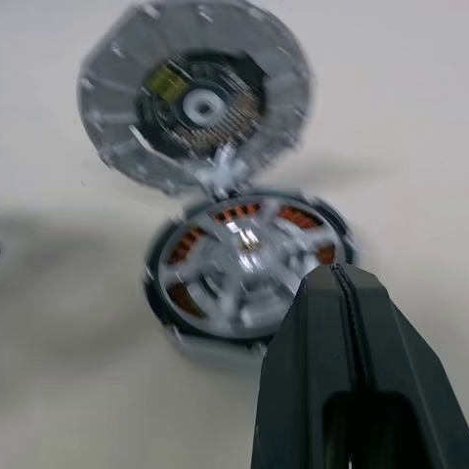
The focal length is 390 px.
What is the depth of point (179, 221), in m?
0.18
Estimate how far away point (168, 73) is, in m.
0.16
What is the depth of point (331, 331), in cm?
6.6
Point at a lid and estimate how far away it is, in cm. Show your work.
Position in the image: (192, 88)
Endpoints: (78, 97), (309, 97)
Apparent span = 309 − 78 = 231 px
Actual span ≈ 9.8 cm
Depth = focal length × actual span ÷ apparent span = 390 × 9.8 ÷ 231 = 16.5 cm
